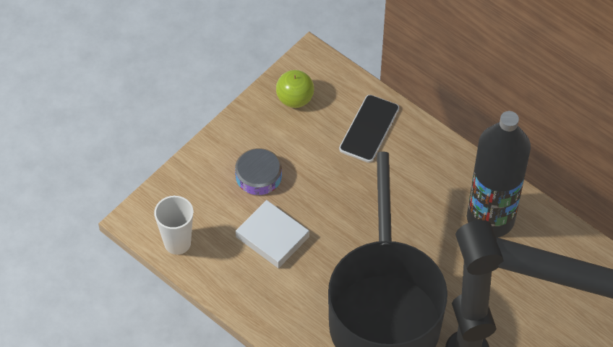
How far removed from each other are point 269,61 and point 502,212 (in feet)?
4.005

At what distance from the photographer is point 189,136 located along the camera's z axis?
3.821 metres

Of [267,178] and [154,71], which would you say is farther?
[154,71]

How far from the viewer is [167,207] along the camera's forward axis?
2857 millimetres

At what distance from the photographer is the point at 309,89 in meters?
3.034

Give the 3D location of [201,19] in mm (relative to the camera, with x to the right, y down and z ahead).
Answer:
(-259, -380, 4010)

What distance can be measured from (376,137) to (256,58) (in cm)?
97.3

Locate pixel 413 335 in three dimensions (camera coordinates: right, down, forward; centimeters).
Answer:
(18.5, 27.9, 281.0)

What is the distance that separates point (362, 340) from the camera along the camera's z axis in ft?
8.802

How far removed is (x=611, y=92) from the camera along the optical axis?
308.6 cm

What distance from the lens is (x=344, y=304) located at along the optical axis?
9.323ft

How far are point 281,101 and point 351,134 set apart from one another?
0.146 m

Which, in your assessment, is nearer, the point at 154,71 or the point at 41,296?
the point at 41,296

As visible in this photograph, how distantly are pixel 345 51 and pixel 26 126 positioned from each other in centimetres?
78.7

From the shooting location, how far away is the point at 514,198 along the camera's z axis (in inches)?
111.24

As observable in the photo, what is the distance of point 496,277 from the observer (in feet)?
9.440

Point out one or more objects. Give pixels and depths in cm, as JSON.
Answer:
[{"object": "can", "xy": [258, 171], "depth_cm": 295.4}, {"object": "cup", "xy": [175, 223], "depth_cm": 290.0}]

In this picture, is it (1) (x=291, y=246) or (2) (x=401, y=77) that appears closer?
(1) (x=291, y=246)
